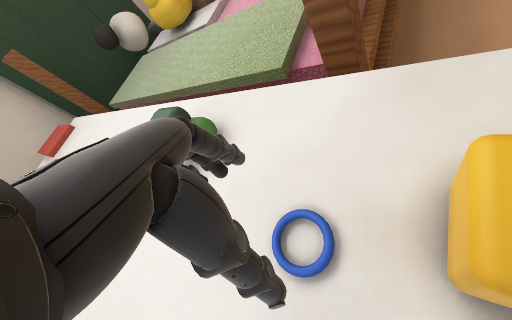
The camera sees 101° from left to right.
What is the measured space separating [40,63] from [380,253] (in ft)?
7.35

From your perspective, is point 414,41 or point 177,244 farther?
point 414,41

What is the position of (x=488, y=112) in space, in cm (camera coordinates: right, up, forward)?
(25.2, 5.1, 23.0)

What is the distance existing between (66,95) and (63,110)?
0.27 m

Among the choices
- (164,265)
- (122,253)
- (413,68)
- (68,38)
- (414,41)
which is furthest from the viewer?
(68,38)

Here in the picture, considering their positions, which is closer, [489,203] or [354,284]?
[489,203]

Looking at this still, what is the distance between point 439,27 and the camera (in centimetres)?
118.6

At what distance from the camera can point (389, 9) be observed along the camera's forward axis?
1.03m

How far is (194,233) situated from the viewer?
0.281 feet

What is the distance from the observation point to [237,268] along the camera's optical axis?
107 millimetres

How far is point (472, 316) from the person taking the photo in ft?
0.56

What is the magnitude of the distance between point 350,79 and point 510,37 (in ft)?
4.16

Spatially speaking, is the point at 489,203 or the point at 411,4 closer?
the point at 489,203

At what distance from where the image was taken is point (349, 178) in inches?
10.77

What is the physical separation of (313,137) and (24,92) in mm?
2194

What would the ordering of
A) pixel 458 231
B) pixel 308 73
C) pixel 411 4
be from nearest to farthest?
pixel 458 231
pixel 308 73
pixel 411 4

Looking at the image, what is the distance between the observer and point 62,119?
1.72 m

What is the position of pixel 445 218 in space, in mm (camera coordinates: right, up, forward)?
(185, -57, 208)

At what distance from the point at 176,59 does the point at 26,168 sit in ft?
4.70

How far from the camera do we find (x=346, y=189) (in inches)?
10.59

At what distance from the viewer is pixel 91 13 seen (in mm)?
1724

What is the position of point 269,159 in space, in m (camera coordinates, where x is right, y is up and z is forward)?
(0.023, 0.001, 0.356)

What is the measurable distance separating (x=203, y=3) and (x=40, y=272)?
181.1 centimetres
